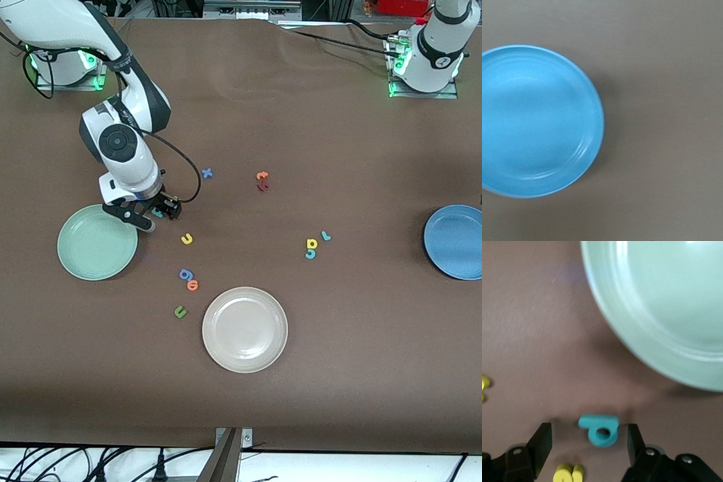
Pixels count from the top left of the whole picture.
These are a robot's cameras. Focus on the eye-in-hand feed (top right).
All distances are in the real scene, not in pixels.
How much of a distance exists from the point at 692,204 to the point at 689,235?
0.191ft

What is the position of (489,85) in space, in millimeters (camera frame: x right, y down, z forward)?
(-139, -43, 356)

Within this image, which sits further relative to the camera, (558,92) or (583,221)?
(583,221)

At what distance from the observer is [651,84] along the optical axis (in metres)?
0.40

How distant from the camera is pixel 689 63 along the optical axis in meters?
0.40

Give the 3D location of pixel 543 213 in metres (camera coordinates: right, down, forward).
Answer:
(-0.087, 0.136, 0.423)

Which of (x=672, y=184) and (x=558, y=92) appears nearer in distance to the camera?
(x=558, y=92)

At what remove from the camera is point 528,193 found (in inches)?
15.26

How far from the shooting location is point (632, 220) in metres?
0.45

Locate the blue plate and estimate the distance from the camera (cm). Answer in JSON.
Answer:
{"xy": [521, 120], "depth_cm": 37.3}

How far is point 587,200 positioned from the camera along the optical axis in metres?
0.43

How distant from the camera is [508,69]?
354 millimetres

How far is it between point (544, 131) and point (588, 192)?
4.50 inches

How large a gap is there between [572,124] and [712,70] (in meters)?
0.20

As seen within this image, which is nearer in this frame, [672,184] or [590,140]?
[590,140]

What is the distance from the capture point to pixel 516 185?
0.39 meters

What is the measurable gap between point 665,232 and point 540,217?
0.650ft

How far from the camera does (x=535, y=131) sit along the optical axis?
380mm
